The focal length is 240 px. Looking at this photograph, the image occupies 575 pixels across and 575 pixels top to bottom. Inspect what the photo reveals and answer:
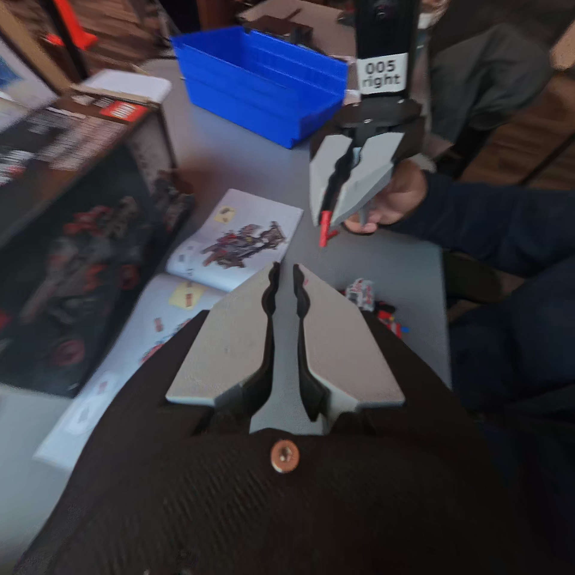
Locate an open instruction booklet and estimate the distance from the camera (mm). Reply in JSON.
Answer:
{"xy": [236, 239], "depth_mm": 346}

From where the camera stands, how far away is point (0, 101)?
0.238m

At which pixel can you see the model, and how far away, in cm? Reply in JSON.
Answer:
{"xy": [362, 292], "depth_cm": 24.1}

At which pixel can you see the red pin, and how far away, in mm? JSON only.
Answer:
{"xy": [324, 230], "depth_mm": 165}

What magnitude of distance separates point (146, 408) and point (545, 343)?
35.3 cm

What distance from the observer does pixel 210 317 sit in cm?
9.2

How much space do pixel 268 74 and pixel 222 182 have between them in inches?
15.31

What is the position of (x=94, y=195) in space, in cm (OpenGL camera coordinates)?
(-15.6, 7.4, -19.5)

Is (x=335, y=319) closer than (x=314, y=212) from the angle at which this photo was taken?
Yes

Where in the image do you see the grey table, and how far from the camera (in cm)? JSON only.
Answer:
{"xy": [389, 264], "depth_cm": 35.7}

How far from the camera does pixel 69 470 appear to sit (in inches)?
7.85

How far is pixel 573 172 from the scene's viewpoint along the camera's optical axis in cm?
222.1

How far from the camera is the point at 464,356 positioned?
12.35 inches

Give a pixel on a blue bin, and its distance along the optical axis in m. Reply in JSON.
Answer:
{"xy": [258, 90], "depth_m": 0.427}

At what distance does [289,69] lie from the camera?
1.825ft

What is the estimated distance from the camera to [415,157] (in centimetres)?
53.2

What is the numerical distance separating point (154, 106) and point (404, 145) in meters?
0.242

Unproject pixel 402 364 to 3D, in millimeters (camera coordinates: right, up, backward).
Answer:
(35, -24, -74)

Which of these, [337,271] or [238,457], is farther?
[337,271]

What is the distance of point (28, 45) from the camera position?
0.859 ft

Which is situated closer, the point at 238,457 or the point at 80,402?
the point at 238,457

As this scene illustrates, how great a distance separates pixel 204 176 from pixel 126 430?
17.09 inches
